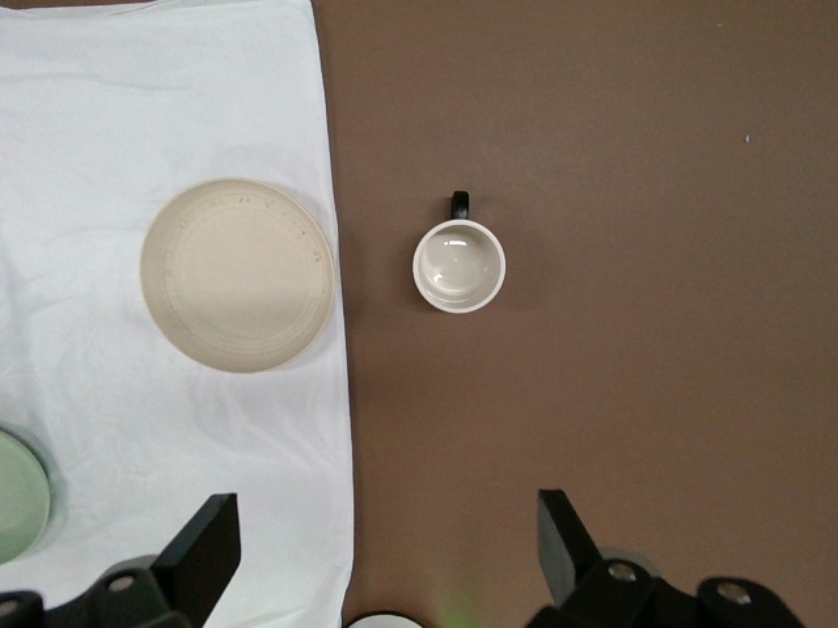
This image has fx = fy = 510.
**If an opening were sized for the plate located at (237,267) but the cup needed to pass through, would it be too narrow or too wide?**
too wide

**If each were laid down on its own shelf, which would need the longer shelf, the plate located at (237,267) or the cup?**
the plate

